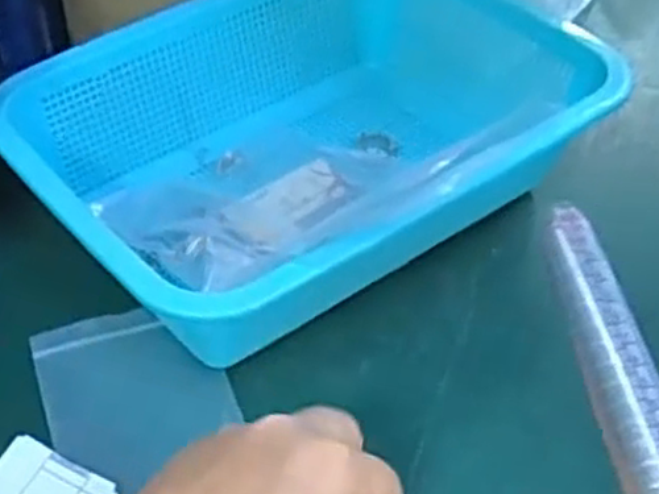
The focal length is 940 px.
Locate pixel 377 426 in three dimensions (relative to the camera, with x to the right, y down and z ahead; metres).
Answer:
(0.020, 0.077, 0.402)

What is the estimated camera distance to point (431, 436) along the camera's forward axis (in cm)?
39.6

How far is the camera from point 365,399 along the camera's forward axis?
41.4 cm

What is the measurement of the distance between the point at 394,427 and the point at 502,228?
0.14 m

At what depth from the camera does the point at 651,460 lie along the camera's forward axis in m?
0.20

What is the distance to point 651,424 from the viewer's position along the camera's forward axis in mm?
208

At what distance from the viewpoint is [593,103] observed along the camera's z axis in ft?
1.50

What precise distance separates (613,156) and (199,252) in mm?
242

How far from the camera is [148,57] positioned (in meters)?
0.49

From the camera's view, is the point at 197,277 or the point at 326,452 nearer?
the point at 326,452

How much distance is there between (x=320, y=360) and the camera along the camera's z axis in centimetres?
42.9

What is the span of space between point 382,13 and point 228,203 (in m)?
0.15

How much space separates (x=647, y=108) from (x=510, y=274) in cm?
17.0

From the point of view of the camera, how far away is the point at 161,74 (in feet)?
1.63

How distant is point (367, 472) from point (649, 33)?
16.99 inches

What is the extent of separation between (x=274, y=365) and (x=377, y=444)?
0.199ft

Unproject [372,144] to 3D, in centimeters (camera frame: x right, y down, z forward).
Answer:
(2.2, -5.5, 51.9)

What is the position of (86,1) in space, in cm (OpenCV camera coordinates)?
(-13.3, -13.3, 51.4)

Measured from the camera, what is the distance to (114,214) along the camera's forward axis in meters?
0.45
